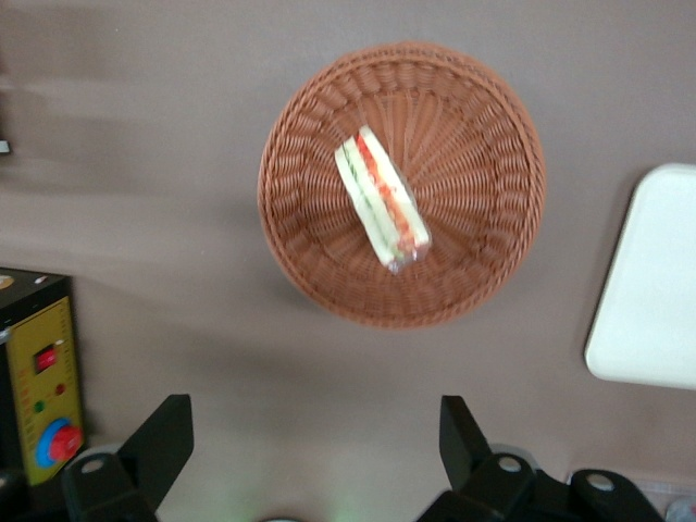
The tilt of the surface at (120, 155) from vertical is 90 deg.
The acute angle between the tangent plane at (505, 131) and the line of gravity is 27 deg.
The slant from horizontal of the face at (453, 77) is 68 deg.
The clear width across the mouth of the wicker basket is 27 cm.
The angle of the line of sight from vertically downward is 17 deg.
